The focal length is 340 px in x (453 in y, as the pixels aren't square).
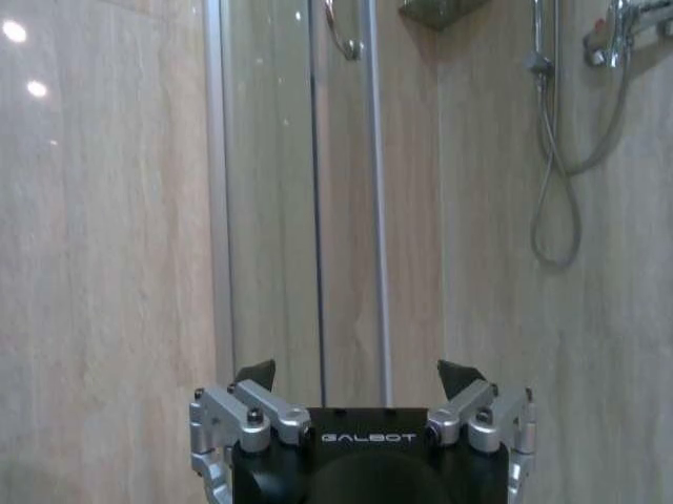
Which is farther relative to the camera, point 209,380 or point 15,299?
point 209,380

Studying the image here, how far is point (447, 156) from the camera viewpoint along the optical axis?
4.253 ft

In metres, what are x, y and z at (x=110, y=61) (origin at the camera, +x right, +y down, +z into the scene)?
(-0.447, -0.290, 0.662)

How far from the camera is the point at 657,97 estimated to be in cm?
83.4

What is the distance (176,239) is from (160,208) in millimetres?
58

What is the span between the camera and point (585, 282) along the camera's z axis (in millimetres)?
929

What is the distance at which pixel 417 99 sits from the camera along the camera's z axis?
1.254 meters

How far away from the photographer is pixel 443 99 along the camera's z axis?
1.303 metres

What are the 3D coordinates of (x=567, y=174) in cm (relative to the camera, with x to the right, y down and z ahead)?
(66.2, -18.4, 98.5)

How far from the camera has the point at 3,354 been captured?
1.891 feet

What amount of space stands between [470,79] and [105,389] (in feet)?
4.175

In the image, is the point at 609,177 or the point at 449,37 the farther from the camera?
the point at 449,37

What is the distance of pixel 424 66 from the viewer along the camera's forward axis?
4.168 feet

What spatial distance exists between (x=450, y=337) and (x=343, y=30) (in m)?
0.926

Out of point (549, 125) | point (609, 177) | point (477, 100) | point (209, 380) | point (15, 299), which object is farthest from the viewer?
point (477, 100)

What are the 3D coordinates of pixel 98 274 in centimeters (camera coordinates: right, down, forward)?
(-46.5, 2.3, 65.2)

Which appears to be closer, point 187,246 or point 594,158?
point 187,246

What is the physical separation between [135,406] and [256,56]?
606 millimetres

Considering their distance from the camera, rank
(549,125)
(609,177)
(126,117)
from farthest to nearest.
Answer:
(549,125) → (609,177) → (126,117)

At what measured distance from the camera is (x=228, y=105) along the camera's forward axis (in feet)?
2.477

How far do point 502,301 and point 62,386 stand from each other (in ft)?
3.639

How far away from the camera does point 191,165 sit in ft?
2.462

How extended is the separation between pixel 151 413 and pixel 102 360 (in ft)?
0.415
